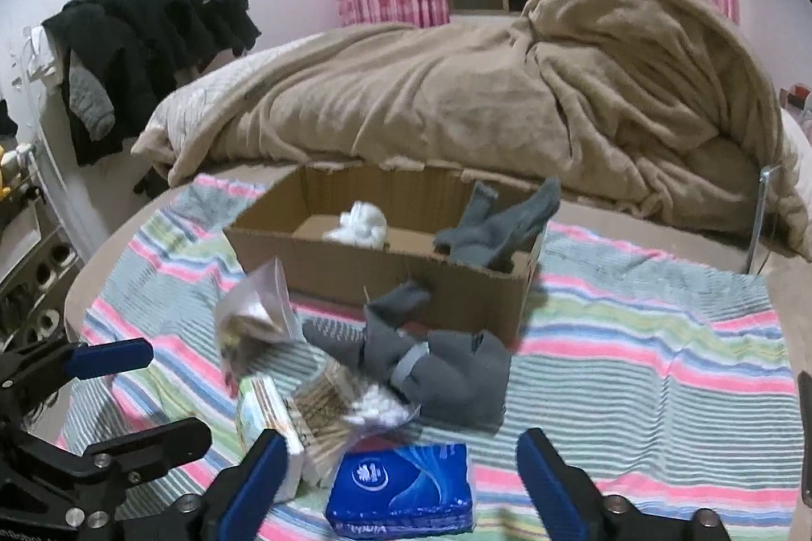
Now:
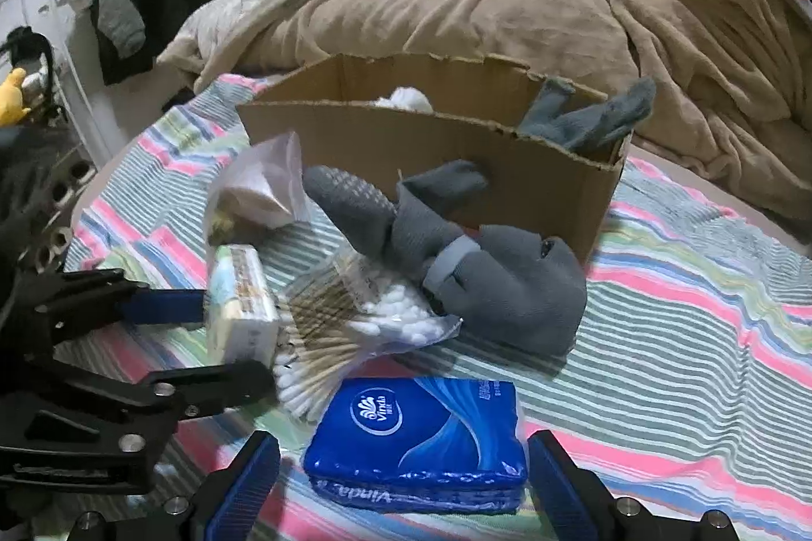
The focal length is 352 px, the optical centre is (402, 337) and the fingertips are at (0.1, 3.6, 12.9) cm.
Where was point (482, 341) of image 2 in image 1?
[438, 416]
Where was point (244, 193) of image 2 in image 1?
[248, 318]
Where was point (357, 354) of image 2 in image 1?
[351, 436]
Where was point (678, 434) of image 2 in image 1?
[599, 460]
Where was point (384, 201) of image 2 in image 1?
[356, 335]
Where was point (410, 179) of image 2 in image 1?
[374, 302]
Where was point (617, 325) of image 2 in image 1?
[542, 386]
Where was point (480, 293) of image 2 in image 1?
[430, 386]
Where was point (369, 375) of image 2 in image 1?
[362, 450]
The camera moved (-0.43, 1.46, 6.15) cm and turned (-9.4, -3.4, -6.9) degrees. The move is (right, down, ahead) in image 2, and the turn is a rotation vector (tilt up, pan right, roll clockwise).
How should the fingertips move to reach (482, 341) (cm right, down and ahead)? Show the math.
Match in image 1: (438, 416)
Lens distortion: small
Corrected for the turn = (438, 416) rotated by (9.4, 3.4, 6.9) degrees = (452, 362)
Shift in x = 452 - 482 = -30 px
Pixels from centre = 452 - 402 = 50 px
Depth = (focal length × move right - pixels from centre × move ahead) / shift = (352 × (-0.43) - 50 × 6.15) / (-30) = (-151.36 - 307.5) / (-30) = -458.86 / (-30) = 15.3 cm
Right of the camera = (x - centre x) × depth / focal length = (482 - 402) × 15.3 / 352 = 3.5 cm
Down from the camera = (y - centre y) × depth / focal length = (341 - 337) × 15.3 / 352 = 0.2 cm
From the fingertips = (right, down, depth) - fingertips = (3.5, 0.2, 15.3) - (0.1, 3.6, 12.9) = (3.4, -3.4, 2.4) cm
Would the fingertips close on that exact spot? no
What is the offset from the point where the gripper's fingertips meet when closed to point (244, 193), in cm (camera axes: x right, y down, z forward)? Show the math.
Match in image 1: (248, 318)
Lens distortion: too large to triangulate
Estimated depth ≈ 15.8 cm
Right of the camera ≈ -8.1 cm
Down from the camera ≈ -7.4 cm
From the fingertips = (right, down, depth) - fingertips = (-8.1, -7.4, 15.8) - (0.1, 3.6, 12.9) = (-8.2, -11.0, 2.9) cm
Would the fingertips close on that exact spot? no
